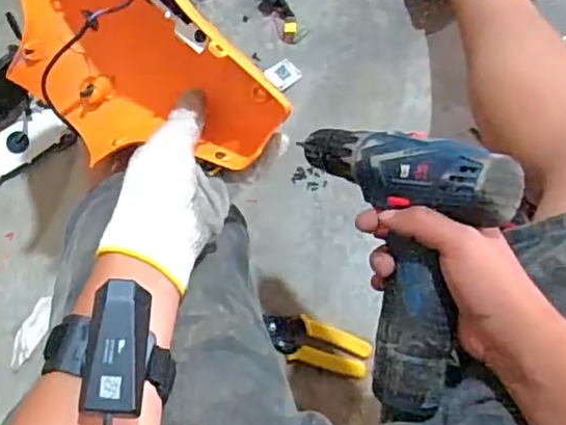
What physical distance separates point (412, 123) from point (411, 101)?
1.24 inches

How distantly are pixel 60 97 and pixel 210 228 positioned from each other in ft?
0.612

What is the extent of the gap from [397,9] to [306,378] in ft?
1.644

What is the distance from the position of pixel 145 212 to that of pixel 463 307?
0.740ft

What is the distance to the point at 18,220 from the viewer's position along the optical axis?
70.6 cm

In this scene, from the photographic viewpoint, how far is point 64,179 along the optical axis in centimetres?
71.4

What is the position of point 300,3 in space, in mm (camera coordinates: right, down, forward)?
(25, -291, 805)

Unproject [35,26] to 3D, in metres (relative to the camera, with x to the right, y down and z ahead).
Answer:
(-0.214, -0.161, 0.476)

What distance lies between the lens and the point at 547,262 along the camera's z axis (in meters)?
0.471

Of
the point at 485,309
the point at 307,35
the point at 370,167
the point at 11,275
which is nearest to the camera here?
the point at 485,309

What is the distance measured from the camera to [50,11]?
48.7cm

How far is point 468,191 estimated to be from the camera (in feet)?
1.342

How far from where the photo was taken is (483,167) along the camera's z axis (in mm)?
405

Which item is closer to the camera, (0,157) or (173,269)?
(173,269)

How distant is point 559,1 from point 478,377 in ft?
2.054

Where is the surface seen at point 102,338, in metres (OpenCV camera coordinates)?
(-0.099, 0.068, 0.322)

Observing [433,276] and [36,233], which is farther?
[36,233]

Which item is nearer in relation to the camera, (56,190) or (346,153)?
(346,153)

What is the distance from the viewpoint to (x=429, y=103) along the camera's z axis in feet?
2.622

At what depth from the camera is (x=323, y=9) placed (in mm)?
798

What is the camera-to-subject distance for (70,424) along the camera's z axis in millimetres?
327

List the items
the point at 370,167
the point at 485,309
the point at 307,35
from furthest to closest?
the point at 307,35, the point at 370,167, the point at 485,309

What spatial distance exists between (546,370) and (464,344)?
0.176 feet
